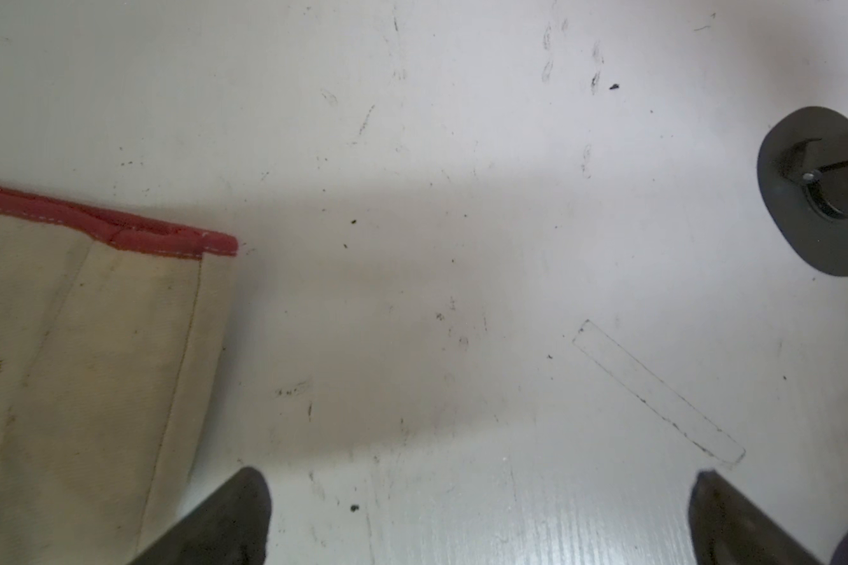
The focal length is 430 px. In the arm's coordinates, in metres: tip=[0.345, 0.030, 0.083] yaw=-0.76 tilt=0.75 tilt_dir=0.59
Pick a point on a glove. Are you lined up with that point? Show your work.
Glove: pixel (35, 348)
Spot straight below the gripper: (444, 442)
Offset right in the image: about -0.130 m
Offset up in the image: about 0.031 m
Image right, in the arm's axes = (cos(yaw), sin(yaw)) = (cos(-0.76), sin(-0.76)) = (0.725, -0.689)
Image up, in the arm's axes = (-sin(yaw), cos(yaw)) = (0.689, 0.725)
Move = offset right * image right + offset up * image up = -0.130 * (0.725, -0.689) + 0.031 * (0.689, 0.725) = (-0.073, 0.112) m
Goal = tip + move = (0.345, 0.030) + (-0.073, 0.112) = (0.272, 0.142) m
Distance to move = sqrt((-0.073)^2 + 0.112^2) = 0.134 m
Lined up (within 0.02 m)? 0.134 >= 0.02, so no
